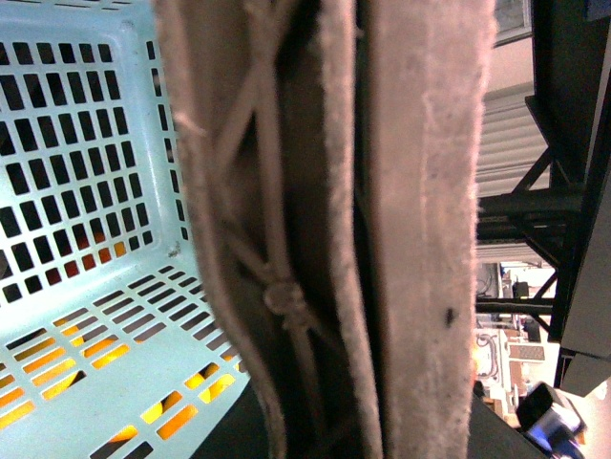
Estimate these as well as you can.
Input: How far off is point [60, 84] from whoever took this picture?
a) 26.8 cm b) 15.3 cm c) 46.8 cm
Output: a) 26.8 cm
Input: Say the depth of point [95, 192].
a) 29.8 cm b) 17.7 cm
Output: a) 29.8 cm
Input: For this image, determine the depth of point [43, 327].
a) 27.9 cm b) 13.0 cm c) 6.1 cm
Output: a) 27.9 cm
